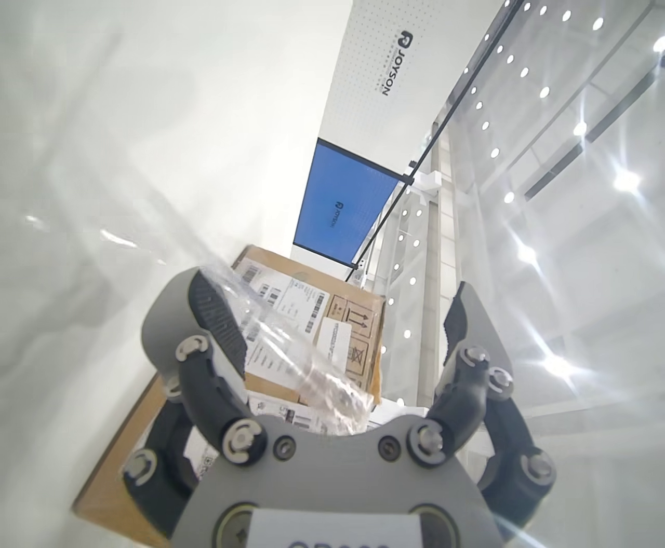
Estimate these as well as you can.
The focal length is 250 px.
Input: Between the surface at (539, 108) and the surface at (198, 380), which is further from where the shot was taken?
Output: surface at (539, 108)
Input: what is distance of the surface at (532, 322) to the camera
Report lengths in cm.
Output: 432.2
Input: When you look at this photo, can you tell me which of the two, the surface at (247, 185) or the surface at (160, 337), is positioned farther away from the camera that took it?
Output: surface at (247, 185)
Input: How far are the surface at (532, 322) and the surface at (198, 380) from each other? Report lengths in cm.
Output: 556.1
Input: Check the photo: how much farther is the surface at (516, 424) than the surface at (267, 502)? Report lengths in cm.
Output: 2.2
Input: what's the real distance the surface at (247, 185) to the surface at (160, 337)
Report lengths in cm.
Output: 15.5
